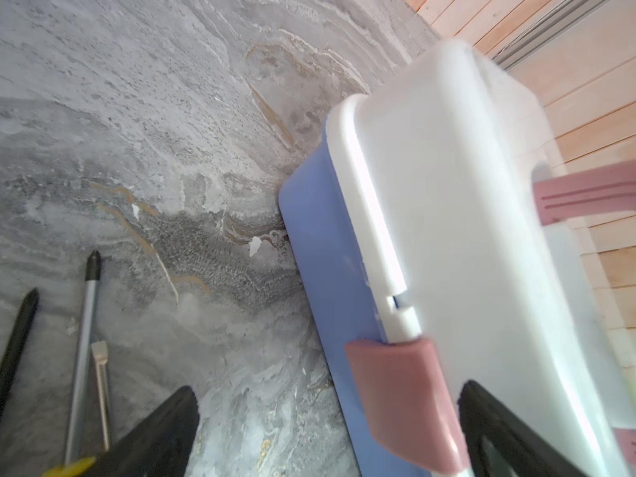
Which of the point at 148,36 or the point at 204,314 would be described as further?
the point at 148,36

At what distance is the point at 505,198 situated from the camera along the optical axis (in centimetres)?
8.6

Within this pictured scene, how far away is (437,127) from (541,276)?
5.8 cm

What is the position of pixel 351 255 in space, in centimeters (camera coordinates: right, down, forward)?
(1.6, 0.8, 12.6)

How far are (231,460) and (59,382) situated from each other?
0.263 feet

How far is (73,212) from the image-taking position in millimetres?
123

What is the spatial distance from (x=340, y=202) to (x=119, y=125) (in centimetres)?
12.0

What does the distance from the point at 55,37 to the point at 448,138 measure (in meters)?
0.188

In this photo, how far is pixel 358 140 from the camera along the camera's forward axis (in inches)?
4.55

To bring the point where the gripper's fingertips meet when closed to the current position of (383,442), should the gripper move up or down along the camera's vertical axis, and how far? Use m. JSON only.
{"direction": "down", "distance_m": 0.036}

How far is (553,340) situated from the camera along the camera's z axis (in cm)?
8.2

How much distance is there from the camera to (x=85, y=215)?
125 mm

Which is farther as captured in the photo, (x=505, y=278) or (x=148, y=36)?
(x=148, y=36)

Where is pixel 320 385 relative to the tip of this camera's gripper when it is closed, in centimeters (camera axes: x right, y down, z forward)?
(-0.1, 3.5, 7.7)

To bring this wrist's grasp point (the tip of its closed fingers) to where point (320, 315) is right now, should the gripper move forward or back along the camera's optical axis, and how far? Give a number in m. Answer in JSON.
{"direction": "forward", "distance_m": 0.068}

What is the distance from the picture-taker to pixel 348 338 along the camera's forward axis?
14.2 cm

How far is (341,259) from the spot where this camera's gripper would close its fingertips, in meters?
0.059

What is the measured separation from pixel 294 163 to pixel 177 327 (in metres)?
0.129

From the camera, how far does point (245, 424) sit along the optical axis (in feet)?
0.456

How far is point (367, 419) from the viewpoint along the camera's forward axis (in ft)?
0.424

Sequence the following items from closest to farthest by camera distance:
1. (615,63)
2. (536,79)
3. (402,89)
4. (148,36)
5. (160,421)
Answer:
1. (160,421)
2. (402,89)
3. (148,36)
4. (615,63)
5. (536,79)

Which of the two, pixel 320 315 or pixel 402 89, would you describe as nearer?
pixel 402 89

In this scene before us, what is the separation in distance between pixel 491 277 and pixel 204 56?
20.7 centimetres

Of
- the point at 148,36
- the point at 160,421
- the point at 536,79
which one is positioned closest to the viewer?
the point at 160,421

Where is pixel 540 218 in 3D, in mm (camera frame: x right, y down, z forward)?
(90, -8, 105)

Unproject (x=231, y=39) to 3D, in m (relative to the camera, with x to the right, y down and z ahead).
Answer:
(-0.063, -0.136, 0.202)

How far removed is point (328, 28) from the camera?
282 mm
